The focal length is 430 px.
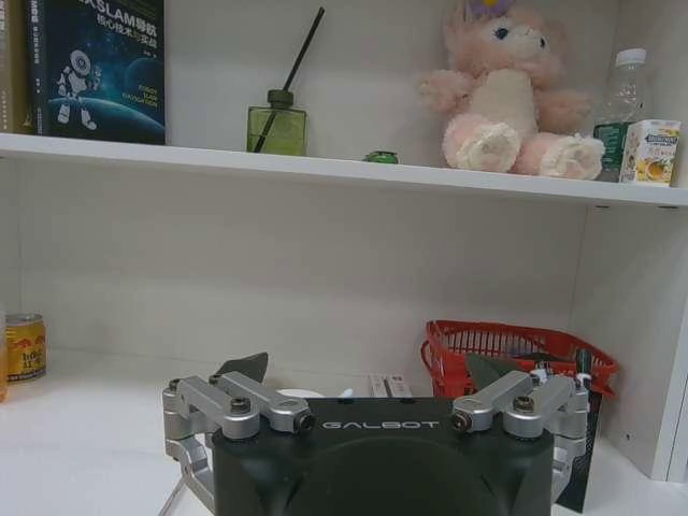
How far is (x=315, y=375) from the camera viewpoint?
730mm

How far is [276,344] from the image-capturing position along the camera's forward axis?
73.7 centimetres

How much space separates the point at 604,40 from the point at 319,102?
0.455 metres

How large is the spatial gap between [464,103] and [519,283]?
1.033 ft

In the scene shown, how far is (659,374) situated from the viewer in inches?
19.88

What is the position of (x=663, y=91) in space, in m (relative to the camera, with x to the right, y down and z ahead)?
(0.405, -0.222, 0.534)

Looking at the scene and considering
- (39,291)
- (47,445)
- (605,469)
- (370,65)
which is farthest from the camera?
(39,291)

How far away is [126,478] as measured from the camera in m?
0.413

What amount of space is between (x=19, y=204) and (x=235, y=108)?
0.408 metres

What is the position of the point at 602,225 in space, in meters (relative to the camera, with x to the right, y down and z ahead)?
(0.395, -0.062, 0.646)

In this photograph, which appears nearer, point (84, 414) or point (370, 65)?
point (84, 414)

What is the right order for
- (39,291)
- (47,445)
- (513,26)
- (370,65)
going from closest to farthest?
(47,445) → (513,26) → (370,65) → (39,291)

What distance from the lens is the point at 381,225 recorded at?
70.3cm

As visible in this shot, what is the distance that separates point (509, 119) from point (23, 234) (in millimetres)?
800

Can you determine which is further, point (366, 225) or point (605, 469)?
point (366, 225)

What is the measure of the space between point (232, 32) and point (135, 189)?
0.985 feet

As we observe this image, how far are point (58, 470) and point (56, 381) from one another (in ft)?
0.852

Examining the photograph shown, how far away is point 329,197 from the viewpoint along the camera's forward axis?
27.49 inches

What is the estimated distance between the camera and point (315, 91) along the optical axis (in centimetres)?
67.9

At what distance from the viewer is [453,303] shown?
0.720 metres

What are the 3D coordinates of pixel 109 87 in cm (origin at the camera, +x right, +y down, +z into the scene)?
(-32.9, -24.8, 58.3)

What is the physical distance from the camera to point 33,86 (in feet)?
1.655

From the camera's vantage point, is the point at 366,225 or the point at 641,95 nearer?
the point at 641,95
